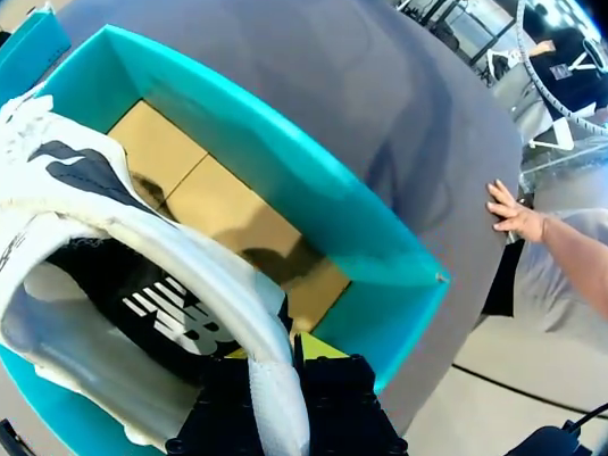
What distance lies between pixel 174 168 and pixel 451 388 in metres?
1.345

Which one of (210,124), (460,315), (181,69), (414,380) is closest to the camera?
(181,69)

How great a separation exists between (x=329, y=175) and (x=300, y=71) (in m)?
0.260

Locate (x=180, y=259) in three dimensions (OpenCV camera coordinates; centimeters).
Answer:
(-3.8, 0.9, 6.6)

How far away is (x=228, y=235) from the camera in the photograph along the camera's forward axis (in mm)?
237

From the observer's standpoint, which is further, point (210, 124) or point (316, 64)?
point (316, 64)

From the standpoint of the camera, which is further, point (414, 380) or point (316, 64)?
point (316, 64)

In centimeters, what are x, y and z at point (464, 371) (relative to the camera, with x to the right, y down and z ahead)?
(78.7, 66.4, 80.8)

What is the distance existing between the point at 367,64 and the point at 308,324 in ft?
1.320

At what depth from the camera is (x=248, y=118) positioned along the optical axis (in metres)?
0.131

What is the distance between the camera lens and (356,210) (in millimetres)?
138

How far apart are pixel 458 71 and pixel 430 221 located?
1.456ft

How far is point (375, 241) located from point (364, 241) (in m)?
0.012

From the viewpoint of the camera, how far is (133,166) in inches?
8.79

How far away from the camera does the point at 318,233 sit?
21.4 cm

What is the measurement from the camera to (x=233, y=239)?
0.779ft

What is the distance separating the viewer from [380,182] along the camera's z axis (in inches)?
11.43

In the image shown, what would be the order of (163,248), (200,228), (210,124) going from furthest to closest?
1. (200,228)
2. (210,124)
3. (163,248)

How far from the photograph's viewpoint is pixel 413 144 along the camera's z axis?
31.5cm

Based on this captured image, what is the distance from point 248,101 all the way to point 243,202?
5.43 inches

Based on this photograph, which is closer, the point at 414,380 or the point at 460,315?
the point at 414,380

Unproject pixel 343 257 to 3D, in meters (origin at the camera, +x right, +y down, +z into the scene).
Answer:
(0.037, 0.027, 0.219)

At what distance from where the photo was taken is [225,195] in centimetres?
24.3
